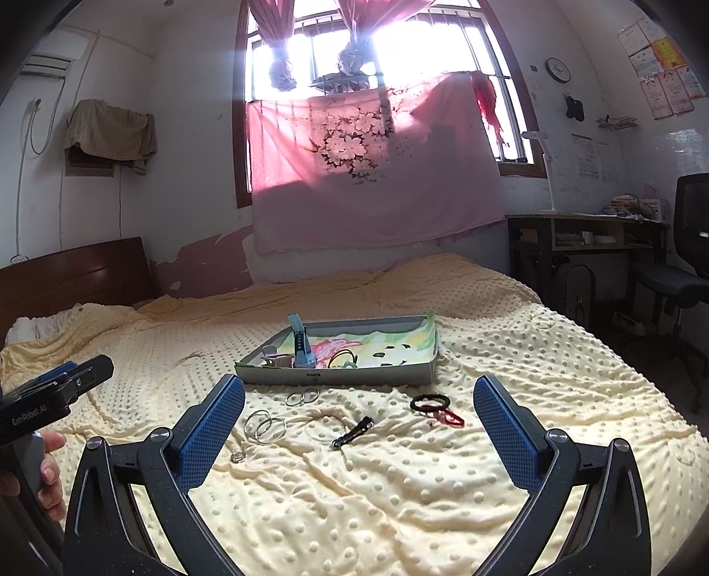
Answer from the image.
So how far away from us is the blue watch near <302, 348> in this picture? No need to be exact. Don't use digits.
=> Nineteen inches.
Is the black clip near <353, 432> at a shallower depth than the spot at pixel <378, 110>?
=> Yep.
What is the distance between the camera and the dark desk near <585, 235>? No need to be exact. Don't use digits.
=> Thirty-five inches.
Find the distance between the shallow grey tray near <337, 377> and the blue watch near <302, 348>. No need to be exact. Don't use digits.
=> Four inches.
